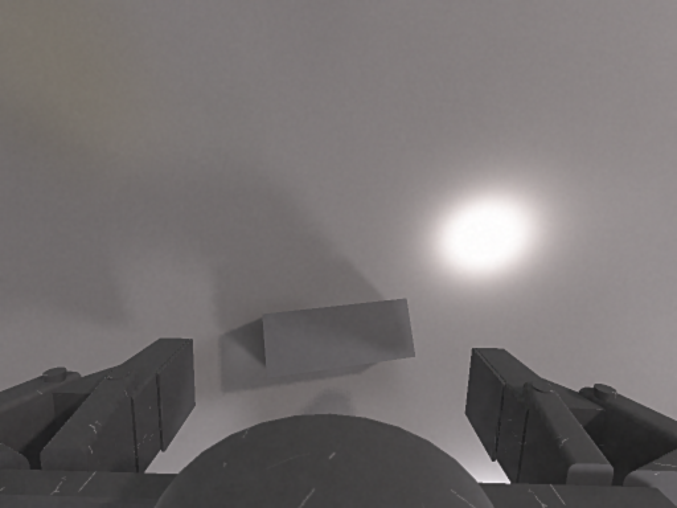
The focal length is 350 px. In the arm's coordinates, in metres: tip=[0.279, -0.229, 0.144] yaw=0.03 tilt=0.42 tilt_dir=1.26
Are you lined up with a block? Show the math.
Block: at (336, 336)
Spot straight below the gripper: (317, 363)
Offset right in the picture: about 0.004 m
Offset up in the picture: about 0.013 m
Picture right, in the arm's axes = (cos(yaw), sin(yaw)) = (cos(0.03), sin(0.03)) = (1.000, 0.030)
Picture up, in the arm's axes = (-sin(yaw), cos(yaw)) = (-0.030, 1.000)
Move = offset right * picture right + offset up * picture up = 0.004 * (1.000, 0.030) + 0.013 * (-0.030, 1.000) = (0.004, 0.013) m
New position = tip + move = (0.279, -0.229) + (0.004, 0.013) = (0.283, -0.216) m
Distance to move = sqrt(0.004^2 + 0.013^2) = 0.014 m
Lined up (within 0.02 m)? 0.014 < 0.02, so yes
